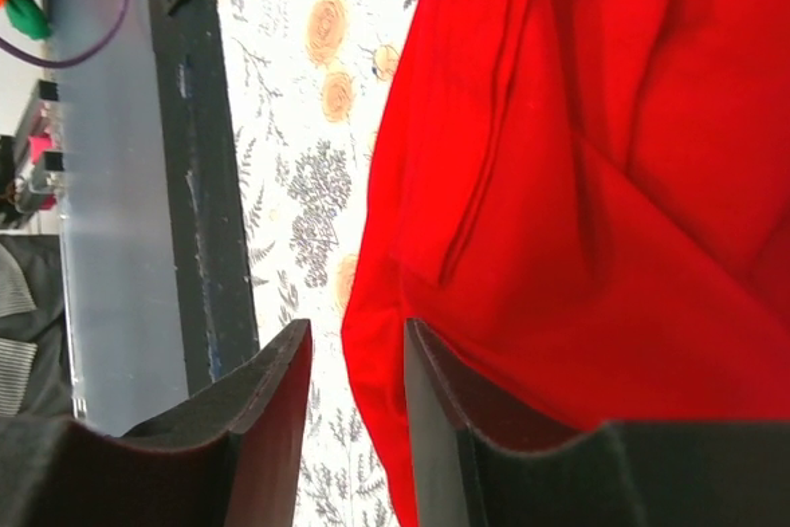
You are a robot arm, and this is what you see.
Q: How far must I push the gripper forward so the fingertips line up with the red cloth at pixel column 580, row 215?
A: approx. 2 centimetres
